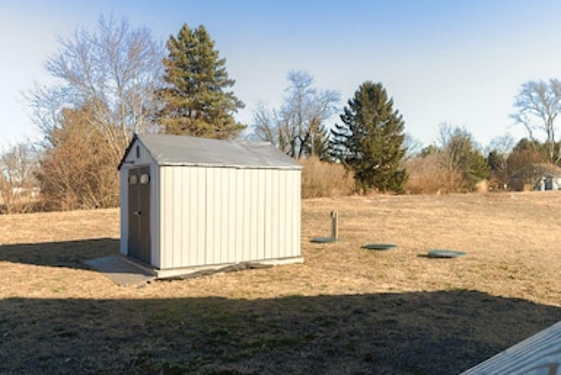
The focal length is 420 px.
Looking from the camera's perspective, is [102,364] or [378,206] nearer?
[102,364]

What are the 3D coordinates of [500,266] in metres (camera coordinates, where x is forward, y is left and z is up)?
(8.17, -4.05, -1.47)

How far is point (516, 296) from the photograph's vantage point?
6.11m

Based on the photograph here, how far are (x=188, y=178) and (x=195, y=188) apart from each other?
8.8 inches

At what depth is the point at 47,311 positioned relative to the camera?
197 inches

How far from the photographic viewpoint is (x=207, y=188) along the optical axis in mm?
7303

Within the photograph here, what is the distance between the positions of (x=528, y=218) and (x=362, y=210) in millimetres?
5943

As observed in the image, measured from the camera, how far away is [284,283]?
6.68 metres

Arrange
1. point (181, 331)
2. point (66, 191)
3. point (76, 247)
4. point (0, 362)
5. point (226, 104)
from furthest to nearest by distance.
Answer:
point (226, 104), point (66, 191), point (76, 247), point (181, 331), point (0, 362)

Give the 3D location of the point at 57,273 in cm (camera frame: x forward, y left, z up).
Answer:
(698, 394, -151)

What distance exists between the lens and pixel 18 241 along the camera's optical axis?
10.4 metres

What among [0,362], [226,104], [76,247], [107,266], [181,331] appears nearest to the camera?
[0,362]

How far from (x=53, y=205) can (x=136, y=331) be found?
17132mm

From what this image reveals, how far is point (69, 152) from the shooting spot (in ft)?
60.8

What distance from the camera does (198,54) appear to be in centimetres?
2882

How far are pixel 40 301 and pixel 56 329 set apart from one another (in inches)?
50.4

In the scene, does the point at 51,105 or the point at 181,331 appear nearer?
the point at 181,331

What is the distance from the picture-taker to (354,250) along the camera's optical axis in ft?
31.5

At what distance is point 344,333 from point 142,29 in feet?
75.0

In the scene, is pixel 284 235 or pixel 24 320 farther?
pixel 284 235

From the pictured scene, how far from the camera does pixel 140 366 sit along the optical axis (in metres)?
3.57

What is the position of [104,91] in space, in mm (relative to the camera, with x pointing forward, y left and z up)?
(21960, 9691, 5256)

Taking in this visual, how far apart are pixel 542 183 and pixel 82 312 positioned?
1760 inches
